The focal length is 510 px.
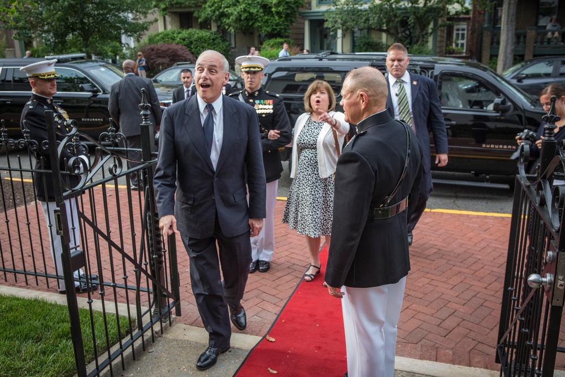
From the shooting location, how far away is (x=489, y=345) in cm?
389

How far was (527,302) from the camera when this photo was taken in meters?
2.73

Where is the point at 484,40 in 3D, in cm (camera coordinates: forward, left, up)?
(2523, -1009, 740)

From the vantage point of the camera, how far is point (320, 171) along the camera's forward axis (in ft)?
15.8

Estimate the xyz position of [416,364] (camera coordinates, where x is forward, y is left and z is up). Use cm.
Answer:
(358, -95, -125)

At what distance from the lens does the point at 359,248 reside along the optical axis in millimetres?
2857

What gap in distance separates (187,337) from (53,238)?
1.74 metres

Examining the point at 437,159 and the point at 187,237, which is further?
the point at 437,159

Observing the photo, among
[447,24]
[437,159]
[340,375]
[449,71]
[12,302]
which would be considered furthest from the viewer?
[447,24]

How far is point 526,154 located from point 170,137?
238 centimetres

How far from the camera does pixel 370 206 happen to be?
281cm

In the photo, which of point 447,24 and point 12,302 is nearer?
point 12,302

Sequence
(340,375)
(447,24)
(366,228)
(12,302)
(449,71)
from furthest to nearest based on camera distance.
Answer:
(447,24)
(449,71)
(12,302)
(340,375)
(366,228)

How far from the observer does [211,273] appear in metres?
3.62

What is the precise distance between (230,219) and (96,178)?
598cm

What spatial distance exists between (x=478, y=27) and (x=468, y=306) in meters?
25.3

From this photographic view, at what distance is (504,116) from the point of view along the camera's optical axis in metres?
7.70

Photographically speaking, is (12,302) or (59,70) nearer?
(12,302)

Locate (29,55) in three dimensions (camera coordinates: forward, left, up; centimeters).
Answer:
(1980, 993, 520)

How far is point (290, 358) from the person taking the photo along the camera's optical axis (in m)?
3.70

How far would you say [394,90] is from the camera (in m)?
5.43

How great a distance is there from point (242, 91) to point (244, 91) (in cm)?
12

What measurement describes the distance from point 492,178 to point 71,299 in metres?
7.99
